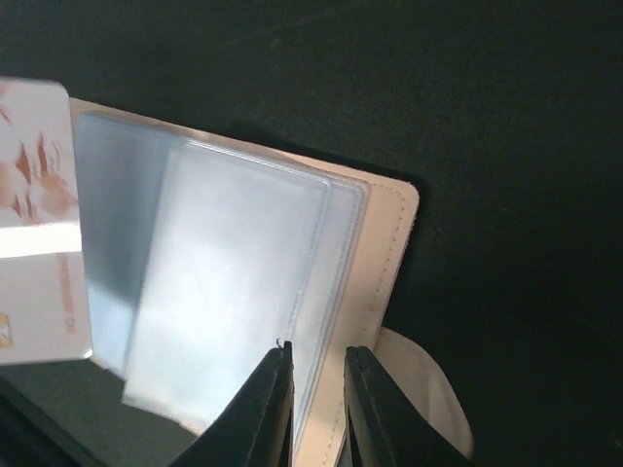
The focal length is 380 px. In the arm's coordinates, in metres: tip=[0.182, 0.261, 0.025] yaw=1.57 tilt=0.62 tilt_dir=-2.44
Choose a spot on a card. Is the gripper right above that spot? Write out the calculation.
Card: pixel (34, 224)
Where the gripper would land: (340, 351)
Gap right in the image ≈ -0.080 m
Gap up in the image ≈ 0.037 m
Image right, in the arm's axes = (cos(yaw), sin(yaw)) = (cos(1.57), sin(1.57)) = (0.001, 1.000)
Image up, in the arm's axes = (-sin(yaw), cos(yaw)) = (-1.000, 0.001)
Move = gap right × image right + gap up × image up = -0.080 × (0.001, 1.000) + 0.037 × (-1.000, 0.001) = (-0.037, -0.080) m
New position = tip + move = (0.182, 0.261) + (-0.037, -0.080) = (0.145, 0.181) m
Distance to move = √((-0.037)² + (-0.080)²) = 0.088 m
Lined up (within 0.02 m)? 0.088 ≥ 0.02, so no
